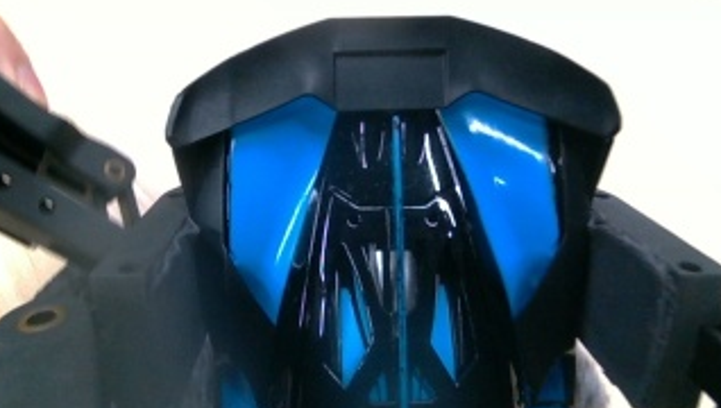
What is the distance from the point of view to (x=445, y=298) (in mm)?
74

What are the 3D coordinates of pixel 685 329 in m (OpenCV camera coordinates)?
(0.041, 0.016, 0.065)

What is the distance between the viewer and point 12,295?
22.8cm

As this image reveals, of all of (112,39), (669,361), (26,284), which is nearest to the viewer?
(669,361)

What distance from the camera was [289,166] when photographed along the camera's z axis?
0.236 ft

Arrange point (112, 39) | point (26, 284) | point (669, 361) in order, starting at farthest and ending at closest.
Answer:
1. point (112, 39)
2. point (26, 284)
3. point (669, 361)

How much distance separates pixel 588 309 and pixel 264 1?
326 mm

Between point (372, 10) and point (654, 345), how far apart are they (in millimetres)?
309

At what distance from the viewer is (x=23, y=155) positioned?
0.113m

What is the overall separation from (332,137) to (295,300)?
0.081 feet

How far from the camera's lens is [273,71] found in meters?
0.071

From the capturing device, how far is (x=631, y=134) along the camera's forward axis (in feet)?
0.894

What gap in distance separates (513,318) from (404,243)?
19mm

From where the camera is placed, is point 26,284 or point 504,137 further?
point 26,284

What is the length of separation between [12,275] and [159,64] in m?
0.153

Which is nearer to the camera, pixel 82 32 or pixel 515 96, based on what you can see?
pixel 515 96

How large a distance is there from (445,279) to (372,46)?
36 millimetres

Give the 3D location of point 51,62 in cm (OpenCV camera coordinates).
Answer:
(-20.7, -9.5, 31.5)

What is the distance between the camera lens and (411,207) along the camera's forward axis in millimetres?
73

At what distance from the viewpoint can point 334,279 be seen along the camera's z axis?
0.073 meters

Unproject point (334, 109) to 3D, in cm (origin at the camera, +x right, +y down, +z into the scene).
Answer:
(-0.4, -1.4, 7.1)

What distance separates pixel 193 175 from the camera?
0.239ft

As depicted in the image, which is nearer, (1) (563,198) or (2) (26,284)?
(1) (563,198)
